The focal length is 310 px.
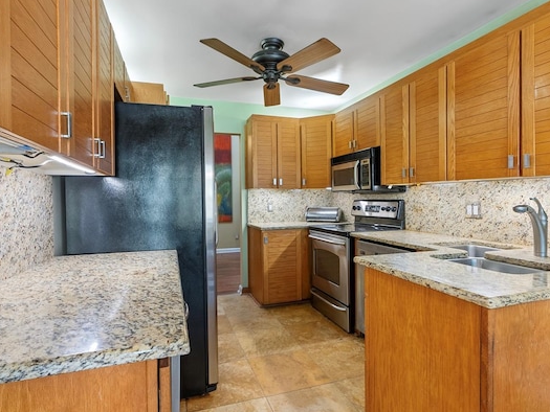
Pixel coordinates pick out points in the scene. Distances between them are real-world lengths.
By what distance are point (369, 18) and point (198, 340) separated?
243 centimetres

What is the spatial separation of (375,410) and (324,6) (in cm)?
237

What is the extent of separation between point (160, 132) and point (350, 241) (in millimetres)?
1869

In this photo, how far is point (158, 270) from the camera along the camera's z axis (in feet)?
4.44

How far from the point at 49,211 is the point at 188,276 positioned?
0.82 meters

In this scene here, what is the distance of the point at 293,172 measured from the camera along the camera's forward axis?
12.6ft

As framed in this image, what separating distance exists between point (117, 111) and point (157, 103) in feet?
2.71

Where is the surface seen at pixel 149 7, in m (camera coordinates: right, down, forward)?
(-0.81, -1.28, 1.95)

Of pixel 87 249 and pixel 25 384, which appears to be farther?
pixel 87 249

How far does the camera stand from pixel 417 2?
196 centimetres

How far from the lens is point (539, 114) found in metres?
1.63

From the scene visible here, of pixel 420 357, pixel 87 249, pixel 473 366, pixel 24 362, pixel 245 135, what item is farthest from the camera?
pixel 245 135

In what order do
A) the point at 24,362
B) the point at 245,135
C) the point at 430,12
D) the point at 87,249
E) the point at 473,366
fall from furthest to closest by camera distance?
the point at 245,135
the point at 430,12
the point at 87,249
the point at 473,366
the point at 24,362

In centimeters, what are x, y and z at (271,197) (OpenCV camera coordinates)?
(-4, -12, 405)

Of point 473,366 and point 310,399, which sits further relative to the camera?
point 310,399

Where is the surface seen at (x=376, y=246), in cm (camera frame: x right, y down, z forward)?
(82, 33, 251)

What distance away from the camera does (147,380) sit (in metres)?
0.69

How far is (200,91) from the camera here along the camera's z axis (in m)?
3.53

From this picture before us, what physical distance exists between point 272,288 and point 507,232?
7.37 feet

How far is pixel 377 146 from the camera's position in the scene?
2.95 m

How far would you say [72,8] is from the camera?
3.26ft

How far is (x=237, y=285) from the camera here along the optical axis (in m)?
4.42
